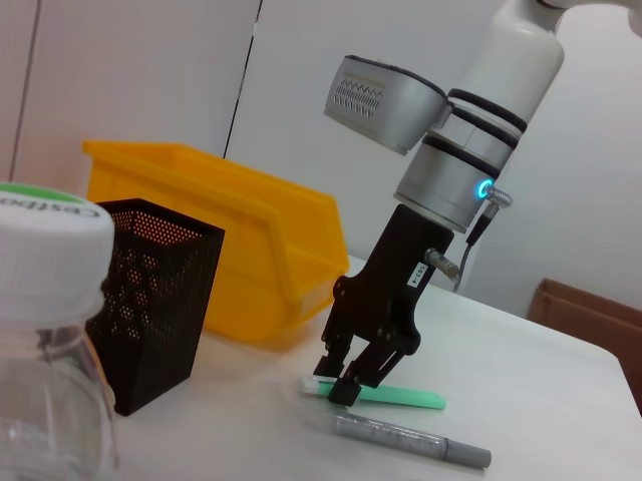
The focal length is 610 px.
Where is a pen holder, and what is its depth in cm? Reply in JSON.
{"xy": [151, 302], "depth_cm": 34.5}
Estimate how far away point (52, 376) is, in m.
0.121
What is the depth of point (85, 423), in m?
0.130
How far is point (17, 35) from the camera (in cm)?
50.1
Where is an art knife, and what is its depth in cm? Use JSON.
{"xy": [401, 397], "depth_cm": 46.7}
